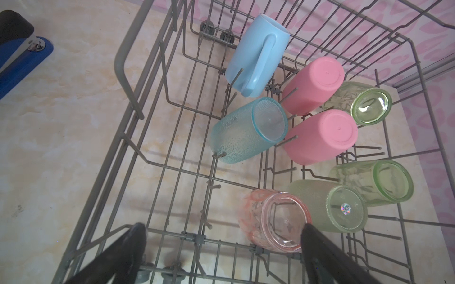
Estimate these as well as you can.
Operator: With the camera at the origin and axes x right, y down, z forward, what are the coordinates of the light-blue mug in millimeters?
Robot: (61, -133, 240)
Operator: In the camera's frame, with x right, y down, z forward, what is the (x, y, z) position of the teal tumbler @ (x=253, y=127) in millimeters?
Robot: (39, -16, 191)
